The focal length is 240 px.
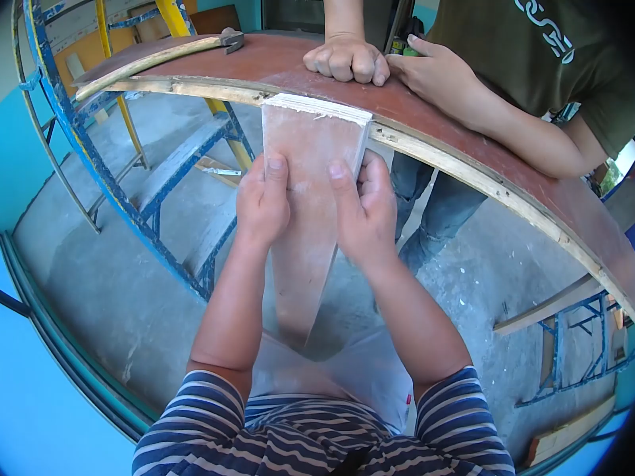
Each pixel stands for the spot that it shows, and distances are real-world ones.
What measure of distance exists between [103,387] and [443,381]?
1108 millimetres

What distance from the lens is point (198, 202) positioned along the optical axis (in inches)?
45.02

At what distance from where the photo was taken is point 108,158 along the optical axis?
1.245m

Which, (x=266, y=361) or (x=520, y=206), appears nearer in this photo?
(x=520, y=206)

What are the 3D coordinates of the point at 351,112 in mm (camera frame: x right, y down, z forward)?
(34, -119, 207)

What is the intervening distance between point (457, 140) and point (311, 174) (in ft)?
0.554

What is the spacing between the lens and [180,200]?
1174mm

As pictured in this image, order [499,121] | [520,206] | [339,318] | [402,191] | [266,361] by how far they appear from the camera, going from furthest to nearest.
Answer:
1. [339,318]
2. [402,191]
3. [266,361]
4. [520,206]
5. [499,121]

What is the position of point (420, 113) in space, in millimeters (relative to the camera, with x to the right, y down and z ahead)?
(121, -142, 236)

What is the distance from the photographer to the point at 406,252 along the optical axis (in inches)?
34.42

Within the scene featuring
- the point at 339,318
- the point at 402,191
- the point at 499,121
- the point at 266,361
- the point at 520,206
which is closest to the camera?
the point at 499,121

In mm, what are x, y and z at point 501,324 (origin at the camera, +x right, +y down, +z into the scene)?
(1010, 457, 976)

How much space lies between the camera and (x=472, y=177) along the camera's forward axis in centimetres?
23.7

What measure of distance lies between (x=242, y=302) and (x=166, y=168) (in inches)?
19.24

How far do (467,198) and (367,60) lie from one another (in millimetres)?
483

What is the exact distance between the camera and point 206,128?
2.169 ft

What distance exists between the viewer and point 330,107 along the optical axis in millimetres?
210

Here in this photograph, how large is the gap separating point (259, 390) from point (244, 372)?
0.195 meters

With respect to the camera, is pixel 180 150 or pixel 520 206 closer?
pixel 520 206

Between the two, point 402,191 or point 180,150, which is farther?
point 402,191

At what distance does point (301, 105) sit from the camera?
0.206 metres

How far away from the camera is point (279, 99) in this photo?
0.212 meters

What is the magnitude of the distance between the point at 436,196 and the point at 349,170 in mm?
528
